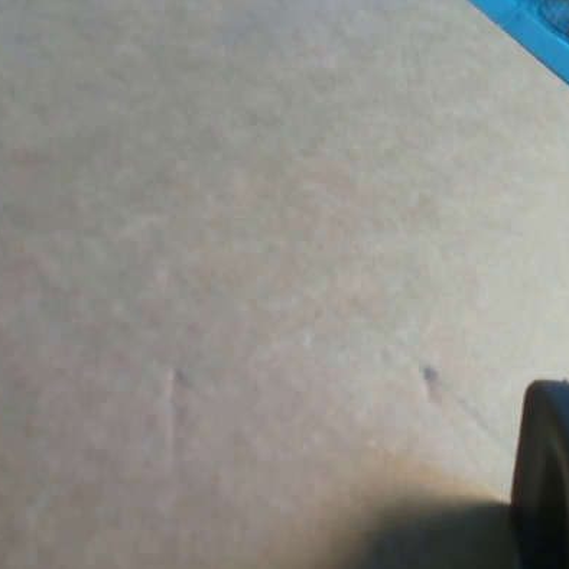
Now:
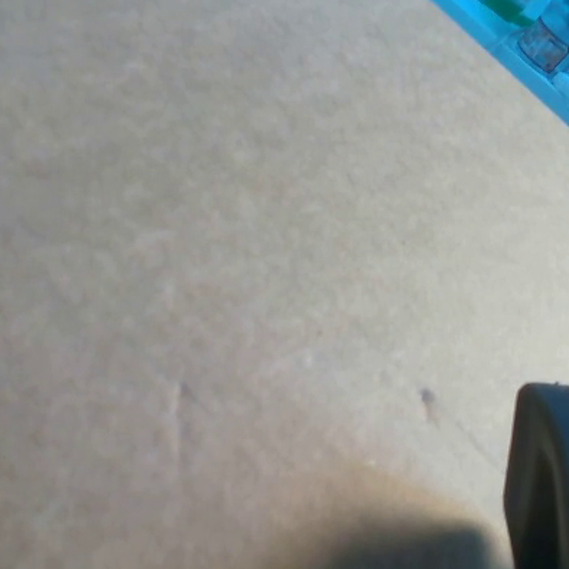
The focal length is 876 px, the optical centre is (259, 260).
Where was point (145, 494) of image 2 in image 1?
[138, 482]
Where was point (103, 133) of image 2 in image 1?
[92, 118]
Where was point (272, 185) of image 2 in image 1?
[267, 165]
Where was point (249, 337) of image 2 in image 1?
[244, 320]
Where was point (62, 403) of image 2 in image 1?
[52, 393]
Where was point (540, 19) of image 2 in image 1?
out of view
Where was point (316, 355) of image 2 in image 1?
[315, 336]
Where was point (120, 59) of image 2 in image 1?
[109, 42]
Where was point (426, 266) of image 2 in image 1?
[429, 241]
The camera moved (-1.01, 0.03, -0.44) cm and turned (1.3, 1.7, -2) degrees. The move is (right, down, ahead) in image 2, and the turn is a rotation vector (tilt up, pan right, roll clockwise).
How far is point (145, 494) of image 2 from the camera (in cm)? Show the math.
In image 1: (138, 482)
Lens distortion: small
Corrected for the turn = (138, 482) rotated by (-1.3, -1.7, 2) degrees = (102, 500)
Disparity in x = 102 - 145 = -43 px
Pixels from centre = 102 - 259 = -157 px
Depth = (focal length · move right - pixels from centre · move ahead) / disparity = (876 · (-1.01) - (-157) · (-0.44)) / (-43) = (-884.76 - 69.08) / (-43) = -953.84 / (-43) = 22.2 cm
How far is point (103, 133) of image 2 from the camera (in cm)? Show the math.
In image 1: (92, 118)
Lens distortion: small
Corrected for the turn = (92, 118) rotated by (-1.3, -1.7, 2) degrees = (70, 131)
Disparity in x = 70 - 103 = -33 px
Pixels from centre = 70 - 259 = -189 px
Depth = (focal length · move right - pixels from centre · move ahead) / disparity = (876 · (-1.01) - (-189) · (-0.44)) / (-33) = (-884.76 - 83.16) / (-33) = -967.92 / (-33) = 29.3 cm
